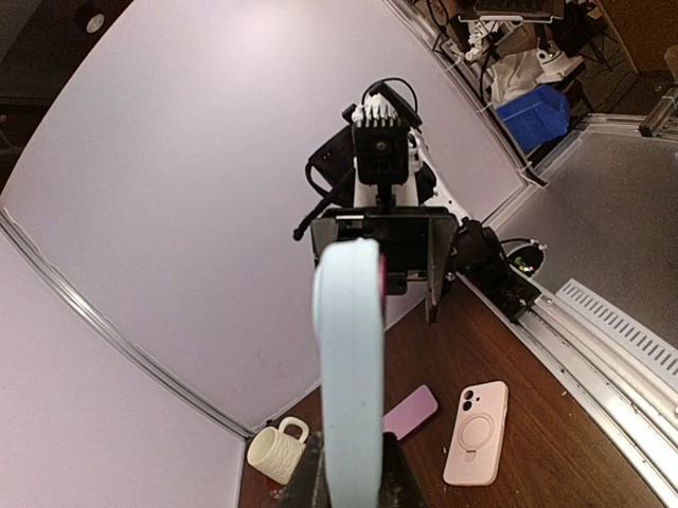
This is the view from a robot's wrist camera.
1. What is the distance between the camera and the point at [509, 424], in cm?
Around 40.6 centimetres.
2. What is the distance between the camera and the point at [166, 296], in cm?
Around 78.4 centimetres.
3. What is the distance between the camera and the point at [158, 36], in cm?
Around 57.5 centimetres.
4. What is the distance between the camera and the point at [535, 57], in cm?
Around 105.9 centimetres.
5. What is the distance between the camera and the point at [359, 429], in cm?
Around 6.4 centimetres.
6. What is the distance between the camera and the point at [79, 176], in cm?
Around 65.6 centimetres.
